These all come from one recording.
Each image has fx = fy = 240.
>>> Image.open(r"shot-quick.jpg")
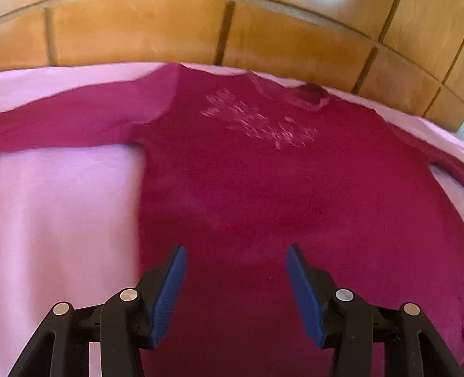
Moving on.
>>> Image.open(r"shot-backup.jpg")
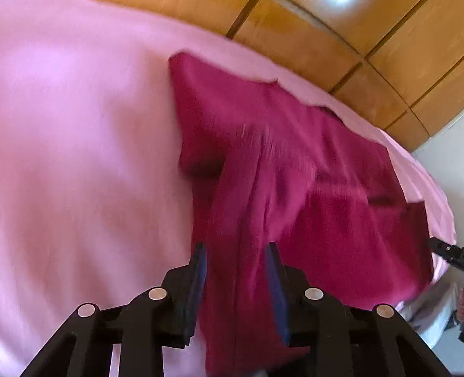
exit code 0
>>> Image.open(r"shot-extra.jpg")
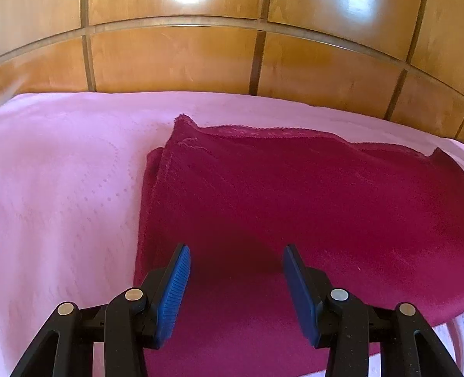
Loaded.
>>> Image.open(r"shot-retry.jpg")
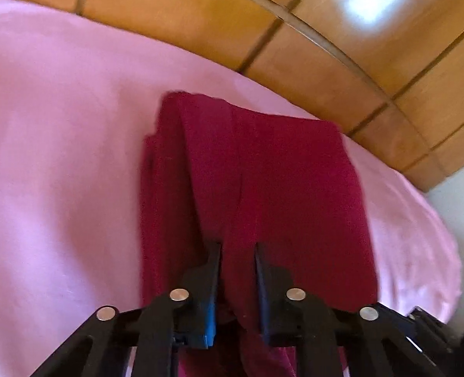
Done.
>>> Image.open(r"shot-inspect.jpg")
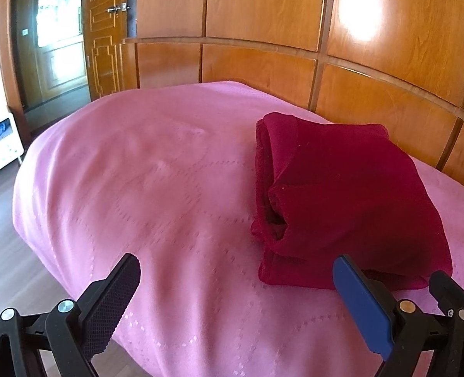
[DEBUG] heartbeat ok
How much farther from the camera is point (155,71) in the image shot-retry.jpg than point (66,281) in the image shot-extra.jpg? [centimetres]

15.5

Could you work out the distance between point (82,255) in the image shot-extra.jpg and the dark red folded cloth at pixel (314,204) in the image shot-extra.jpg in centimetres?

20.7

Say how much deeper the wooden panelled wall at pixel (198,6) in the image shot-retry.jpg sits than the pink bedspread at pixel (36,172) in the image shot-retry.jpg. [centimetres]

19.6

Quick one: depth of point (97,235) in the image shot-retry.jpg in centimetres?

16.3

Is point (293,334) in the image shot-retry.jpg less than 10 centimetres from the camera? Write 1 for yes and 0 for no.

1

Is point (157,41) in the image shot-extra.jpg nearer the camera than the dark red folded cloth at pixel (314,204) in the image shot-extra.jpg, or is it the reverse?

dark red folded cloth at pixel (314,204) in the image shot-extra.jpg

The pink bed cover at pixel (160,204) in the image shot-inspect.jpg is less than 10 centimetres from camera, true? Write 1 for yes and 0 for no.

0

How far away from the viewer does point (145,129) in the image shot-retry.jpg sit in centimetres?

24.0

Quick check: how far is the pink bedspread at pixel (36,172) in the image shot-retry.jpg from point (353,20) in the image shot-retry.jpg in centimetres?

58.5

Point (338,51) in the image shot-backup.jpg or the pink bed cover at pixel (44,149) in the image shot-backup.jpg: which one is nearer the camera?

pink bed cover at pixel (44,149) in the image shot-backup.jpg

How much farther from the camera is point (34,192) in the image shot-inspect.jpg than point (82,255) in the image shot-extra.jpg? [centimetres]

12.9

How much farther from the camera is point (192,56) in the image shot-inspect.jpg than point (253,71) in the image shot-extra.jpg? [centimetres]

27.5

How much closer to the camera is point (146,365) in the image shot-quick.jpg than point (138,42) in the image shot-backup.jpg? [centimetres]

19.6

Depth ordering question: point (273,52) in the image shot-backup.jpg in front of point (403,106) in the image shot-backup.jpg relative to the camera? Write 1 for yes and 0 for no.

1

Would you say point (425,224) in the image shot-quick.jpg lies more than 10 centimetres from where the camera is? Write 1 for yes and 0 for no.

1

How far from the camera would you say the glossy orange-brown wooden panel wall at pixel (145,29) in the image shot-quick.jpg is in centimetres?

37.8

